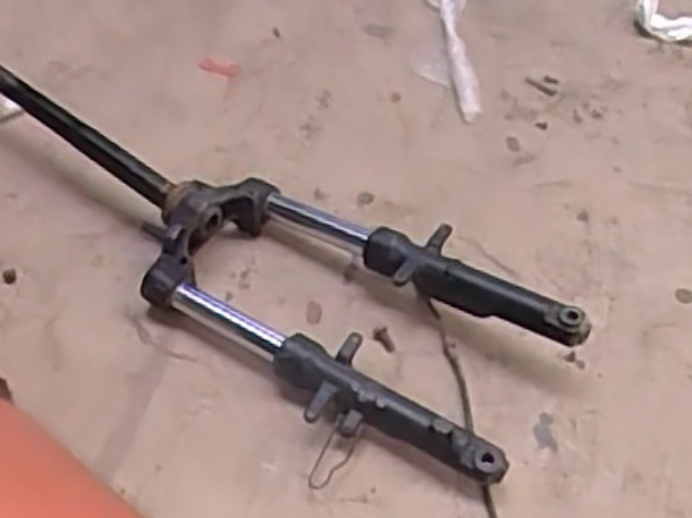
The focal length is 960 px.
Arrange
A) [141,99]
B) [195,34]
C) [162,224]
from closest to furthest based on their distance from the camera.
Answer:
[162,224], [141,99], [195,34]

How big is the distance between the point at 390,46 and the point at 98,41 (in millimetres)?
343

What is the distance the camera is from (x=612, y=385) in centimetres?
88.8

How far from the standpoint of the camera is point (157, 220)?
92.8 centimetres

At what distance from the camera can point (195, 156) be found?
1012 mm

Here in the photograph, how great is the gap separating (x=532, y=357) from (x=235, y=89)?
0.453 m

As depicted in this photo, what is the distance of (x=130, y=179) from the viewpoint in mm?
925

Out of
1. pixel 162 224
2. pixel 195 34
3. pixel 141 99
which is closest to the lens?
pixel 162 224

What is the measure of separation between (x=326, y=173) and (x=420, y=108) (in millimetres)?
137

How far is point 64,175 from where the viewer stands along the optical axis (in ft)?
3.301

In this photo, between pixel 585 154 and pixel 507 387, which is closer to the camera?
pixel 507 387

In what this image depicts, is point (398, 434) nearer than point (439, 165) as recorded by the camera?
Yes

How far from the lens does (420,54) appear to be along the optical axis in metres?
1.147

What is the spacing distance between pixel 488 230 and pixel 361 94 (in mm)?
256

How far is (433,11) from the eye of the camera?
1.172 metres

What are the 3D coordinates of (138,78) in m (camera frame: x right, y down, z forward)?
(-0.230, -0.200, 1.072)

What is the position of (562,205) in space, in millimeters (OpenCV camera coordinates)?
(229, -57, 1016)

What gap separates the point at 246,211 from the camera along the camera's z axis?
0.943m

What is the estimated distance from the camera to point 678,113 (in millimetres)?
1121

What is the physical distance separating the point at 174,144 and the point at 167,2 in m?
0.263

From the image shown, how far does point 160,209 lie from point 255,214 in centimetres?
9.1

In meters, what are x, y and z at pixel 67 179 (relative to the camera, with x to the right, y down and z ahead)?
(-0.290, -0.082, 1.004)

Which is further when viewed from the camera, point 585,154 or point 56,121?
point 585,154
